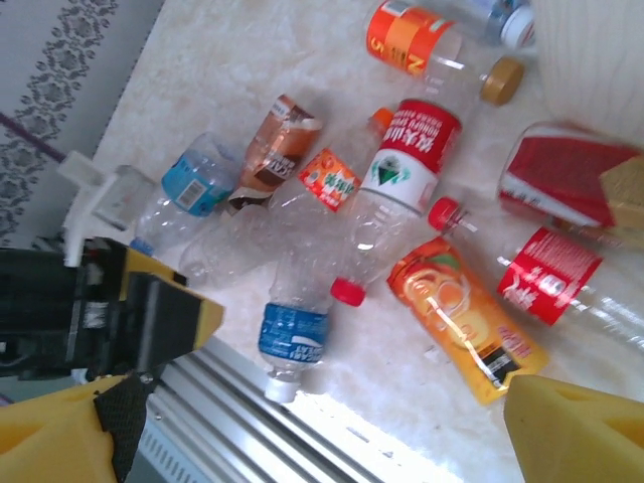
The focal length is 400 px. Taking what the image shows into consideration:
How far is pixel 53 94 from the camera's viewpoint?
65.3 centimetres

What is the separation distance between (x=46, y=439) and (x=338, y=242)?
1.185 ft

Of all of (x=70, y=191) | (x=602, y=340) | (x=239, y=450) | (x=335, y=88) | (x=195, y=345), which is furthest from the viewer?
(x=70, y=191)

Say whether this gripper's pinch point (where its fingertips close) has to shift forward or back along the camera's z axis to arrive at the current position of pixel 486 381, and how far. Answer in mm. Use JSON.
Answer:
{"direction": "forward", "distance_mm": 184}

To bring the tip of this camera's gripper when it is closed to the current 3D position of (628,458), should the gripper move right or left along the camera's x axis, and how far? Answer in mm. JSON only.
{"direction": "right", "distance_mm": 45}

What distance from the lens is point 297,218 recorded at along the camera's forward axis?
0.41 m

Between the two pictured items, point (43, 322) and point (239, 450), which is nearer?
point (43, 322)

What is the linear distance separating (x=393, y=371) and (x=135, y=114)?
1.888 ft

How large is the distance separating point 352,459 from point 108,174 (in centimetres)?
32.0

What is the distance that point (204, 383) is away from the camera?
468 millimetres

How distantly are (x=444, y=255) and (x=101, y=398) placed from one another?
0.28 m

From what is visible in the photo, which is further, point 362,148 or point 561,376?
point 362,148

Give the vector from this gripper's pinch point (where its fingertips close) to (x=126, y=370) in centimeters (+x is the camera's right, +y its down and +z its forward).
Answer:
(-12.3, 4.3, 15.2)

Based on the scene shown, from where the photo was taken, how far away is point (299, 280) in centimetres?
43.3

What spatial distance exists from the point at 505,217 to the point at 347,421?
23.9 centimetres

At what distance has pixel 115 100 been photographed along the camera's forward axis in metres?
0.73

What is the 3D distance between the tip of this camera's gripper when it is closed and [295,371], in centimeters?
29.4

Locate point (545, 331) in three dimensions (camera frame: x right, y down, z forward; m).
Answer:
(0.181, 0.069, 0.317)

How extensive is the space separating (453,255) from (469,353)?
0.08 m

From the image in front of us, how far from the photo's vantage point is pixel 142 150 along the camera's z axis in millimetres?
617

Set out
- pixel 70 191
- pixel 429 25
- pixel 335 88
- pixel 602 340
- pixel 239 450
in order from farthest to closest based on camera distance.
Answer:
pixel 70 191 → pixel 335 88 → pixel 239 450 → pixel 429 25 → pixel 602 340

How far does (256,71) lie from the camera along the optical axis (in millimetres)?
537

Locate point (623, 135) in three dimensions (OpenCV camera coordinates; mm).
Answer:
(209, -77, 271)

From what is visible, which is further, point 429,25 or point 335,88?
point 335,88

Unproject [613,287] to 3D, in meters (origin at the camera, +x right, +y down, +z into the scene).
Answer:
(0.205, 0.029, 0.276)

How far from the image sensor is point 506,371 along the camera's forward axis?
0.887ft

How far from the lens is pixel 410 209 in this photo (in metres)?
0.34
